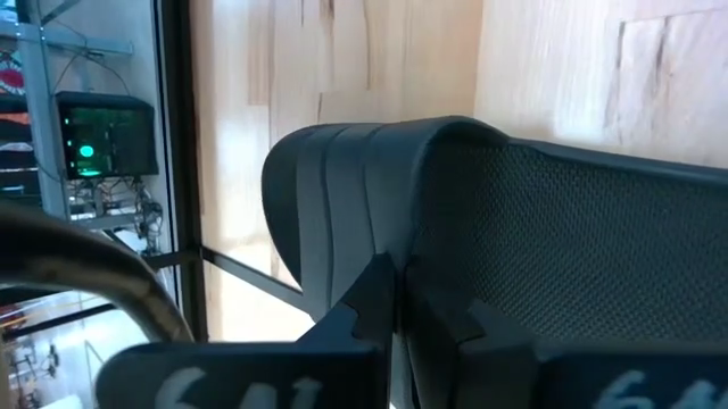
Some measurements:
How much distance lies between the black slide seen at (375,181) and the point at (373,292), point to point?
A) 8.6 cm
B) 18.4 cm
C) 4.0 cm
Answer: C) 4.0 cm
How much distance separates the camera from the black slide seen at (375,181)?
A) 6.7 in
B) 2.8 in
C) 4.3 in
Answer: C) 4.3 in
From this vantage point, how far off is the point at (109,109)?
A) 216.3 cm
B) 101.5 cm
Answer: A) 216.3 cm
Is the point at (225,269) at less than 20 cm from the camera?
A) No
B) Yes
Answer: A) No
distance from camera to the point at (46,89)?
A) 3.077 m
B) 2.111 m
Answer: B) 2.111 m
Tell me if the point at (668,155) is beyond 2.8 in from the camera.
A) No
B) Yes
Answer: B) Yes
